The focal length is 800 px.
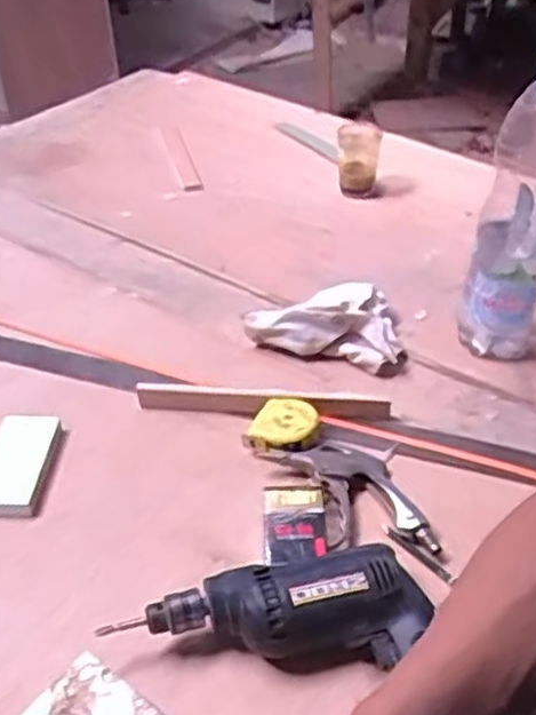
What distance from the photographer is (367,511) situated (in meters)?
0.743

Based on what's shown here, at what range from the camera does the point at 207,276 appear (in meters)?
1.069

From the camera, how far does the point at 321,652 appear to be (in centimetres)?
61.5

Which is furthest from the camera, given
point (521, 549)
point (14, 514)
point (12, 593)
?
point (14, 514)

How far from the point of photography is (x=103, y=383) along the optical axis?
0.893 meters

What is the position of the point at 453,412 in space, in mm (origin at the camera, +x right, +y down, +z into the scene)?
(203, 60, 872)

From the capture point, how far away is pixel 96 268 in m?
1.088

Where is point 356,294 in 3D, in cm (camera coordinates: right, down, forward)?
(10.3, -7.3, 94.5)

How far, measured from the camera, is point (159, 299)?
40.95 inches

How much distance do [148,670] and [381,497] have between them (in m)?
0.266

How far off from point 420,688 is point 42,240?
0.904 metres

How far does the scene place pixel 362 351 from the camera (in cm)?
91.2

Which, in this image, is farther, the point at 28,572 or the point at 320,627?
the point at 28,572

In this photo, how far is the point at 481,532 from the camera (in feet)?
2.395

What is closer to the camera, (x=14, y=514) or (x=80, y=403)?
(x=14, y=514)

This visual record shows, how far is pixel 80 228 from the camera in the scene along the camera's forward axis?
3.788ft

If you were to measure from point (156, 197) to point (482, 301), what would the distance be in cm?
56.5

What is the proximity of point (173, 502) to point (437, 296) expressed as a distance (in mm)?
452

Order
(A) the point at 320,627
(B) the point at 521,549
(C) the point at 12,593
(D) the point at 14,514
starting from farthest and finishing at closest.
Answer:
1. (D) the point at 14,514
2. (C) the point at 12,593
3. (A) the point at 320,627
4. (B) the point at 521,549

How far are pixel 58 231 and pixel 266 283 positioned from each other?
0.310 meters

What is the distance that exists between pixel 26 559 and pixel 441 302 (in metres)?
0.581

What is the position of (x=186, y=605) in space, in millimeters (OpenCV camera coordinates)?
(-65, 198, 634)
